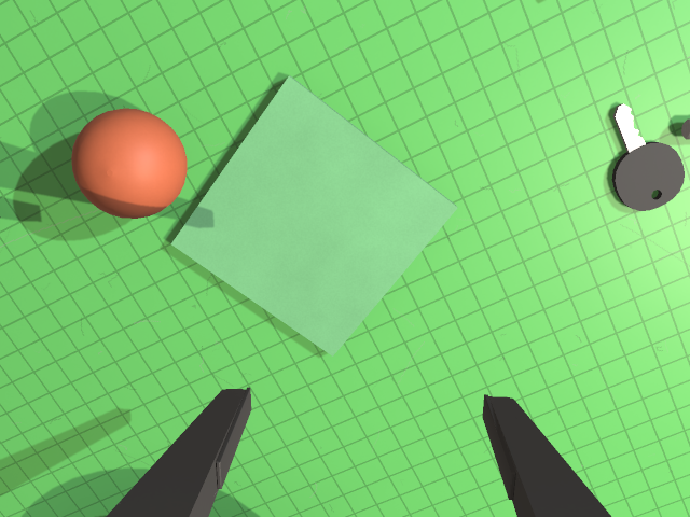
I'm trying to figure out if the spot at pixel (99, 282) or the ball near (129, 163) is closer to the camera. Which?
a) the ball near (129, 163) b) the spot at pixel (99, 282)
a) the ball near (129, 163)
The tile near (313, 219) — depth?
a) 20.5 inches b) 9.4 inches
b) 9.4 inches
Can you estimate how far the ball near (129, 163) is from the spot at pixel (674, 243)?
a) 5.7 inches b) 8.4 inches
b) 8.4 inches
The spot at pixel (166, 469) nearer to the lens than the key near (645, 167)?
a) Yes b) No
a) Yes
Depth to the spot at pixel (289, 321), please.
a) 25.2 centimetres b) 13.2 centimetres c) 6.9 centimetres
a) 25.2 centimetres
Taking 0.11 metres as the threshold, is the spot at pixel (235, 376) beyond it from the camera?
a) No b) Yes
b) Yes
